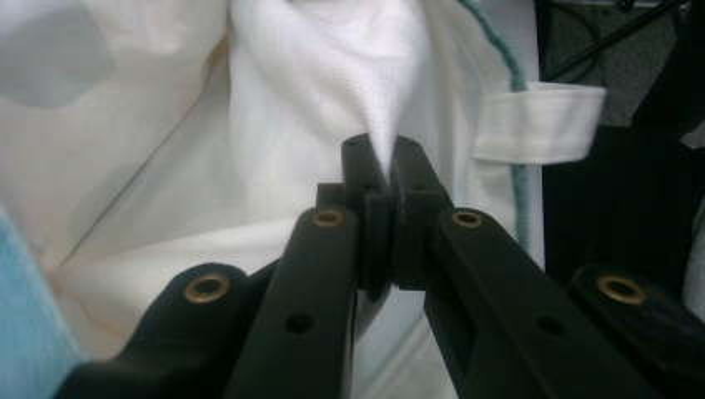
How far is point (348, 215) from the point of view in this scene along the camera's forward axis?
0.273 ft

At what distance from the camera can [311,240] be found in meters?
0.075

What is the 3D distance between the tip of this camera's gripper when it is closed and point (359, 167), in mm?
8

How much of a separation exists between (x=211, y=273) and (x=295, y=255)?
0.052 feet

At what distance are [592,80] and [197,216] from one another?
109.9 centimetres

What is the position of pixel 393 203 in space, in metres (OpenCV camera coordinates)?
(0.011, 0.001, 0.094)

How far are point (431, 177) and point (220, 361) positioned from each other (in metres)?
0.066

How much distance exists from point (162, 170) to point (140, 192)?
1.7cm

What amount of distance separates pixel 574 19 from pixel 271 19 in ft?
3.975

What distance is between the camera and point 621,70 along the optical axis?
3.167 feet

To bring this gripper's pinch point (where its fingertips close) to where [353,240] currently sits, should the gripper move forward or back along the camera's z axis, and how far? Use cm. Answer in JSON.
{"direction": "back", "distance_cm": 3.3}

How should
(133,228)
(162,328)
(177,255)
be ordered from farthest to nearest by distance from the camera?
1. (133,228)
2. (177,255)
3. (162,328)

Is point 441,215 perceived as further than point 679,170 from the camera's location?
No

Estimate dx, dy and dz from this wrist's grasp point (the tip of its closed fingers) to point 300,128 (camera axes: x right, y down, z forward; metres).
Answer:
(-0.027, -0.026, 0.048)

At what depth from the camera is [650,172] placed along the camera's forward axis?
1.042 feet

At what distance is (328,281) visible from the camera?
63 millimetres

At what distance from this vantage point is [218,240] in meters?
0.163

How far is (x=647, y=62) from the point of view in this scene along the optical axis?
38.14 inches

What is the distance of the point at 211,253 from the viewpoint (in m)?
0.161

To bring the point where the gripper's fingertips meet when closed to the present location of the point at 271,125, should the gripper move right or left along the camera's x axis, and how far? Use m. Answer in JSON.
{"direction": "left", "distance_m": 0.042}

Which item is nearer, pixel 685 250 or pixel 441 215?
pixel 441 215

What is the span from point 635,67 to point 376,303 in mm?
1215

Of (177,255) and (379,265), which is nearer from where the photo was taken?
(379,265)

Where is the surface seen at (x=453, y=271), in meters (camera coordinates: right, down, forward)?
(0.020, 0.015, 0.073)

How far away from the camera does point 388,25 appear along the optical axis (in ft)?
0.456

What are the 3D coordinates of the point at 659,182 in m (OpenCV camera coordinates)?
(0.266, -0.015, 0.310)

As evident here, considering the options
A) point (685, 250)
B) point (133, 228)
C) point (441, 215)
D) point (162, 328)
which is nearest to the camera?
point (162, 328)
